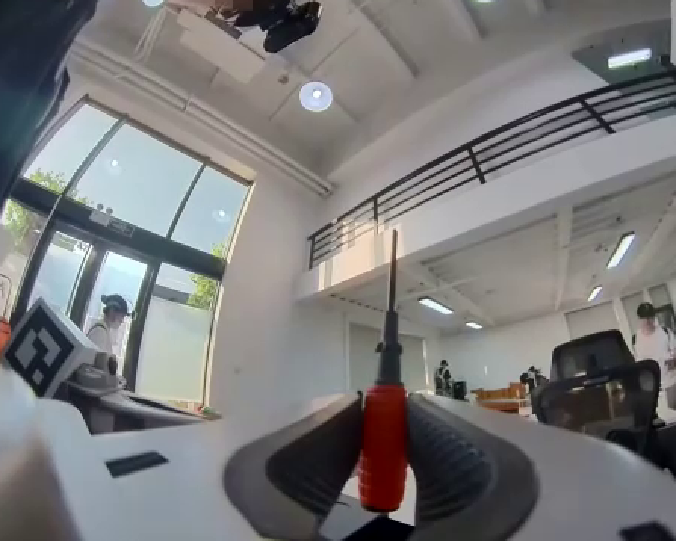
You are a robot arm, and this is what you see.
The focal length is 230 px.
The z-distance from the camera to the spot at (325, 185) is 4.7 meters.
Between the screwdriver at (381, 442) and the spot at (316, 73), the distance is 5.3 meters.
From the camera's viewpoint, the farther of the screwdriver at (381, 442) and the spot at (328, 154) is the spot at (328, 154).
The scene depth at the spot at (428, 136) is 3.1 meters.
Comparing how far the spot at (586, 367) and the spot at (378, 286) are from the camera, the farther is the spot at (378, 286).
